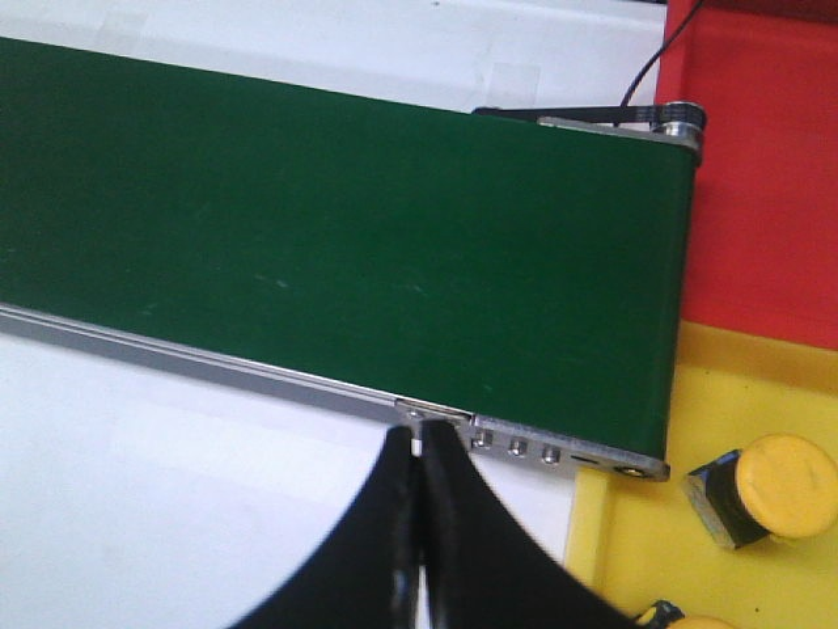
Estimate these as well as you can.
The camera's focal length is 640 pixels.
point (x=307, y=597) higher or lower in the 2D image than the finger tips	Lower
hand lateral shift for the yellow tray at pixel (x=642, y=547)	Right: 10 centimeters
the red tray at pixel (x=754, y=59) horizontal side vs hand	Right
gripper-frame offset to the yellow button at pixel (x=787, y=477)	Right: 14 centimeters, down: 8 centimeters, forward: 11 centimeters
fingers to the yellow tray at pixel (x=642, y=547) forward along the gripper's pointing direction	15 centimeters
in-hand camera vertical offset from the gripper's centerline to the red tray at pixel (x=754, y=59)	Up: 7 centimeters
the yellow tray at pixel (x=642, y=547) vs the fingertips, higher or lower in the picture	Lower
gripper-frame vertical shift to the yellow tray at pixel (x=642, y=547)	Down: 15 centimeters
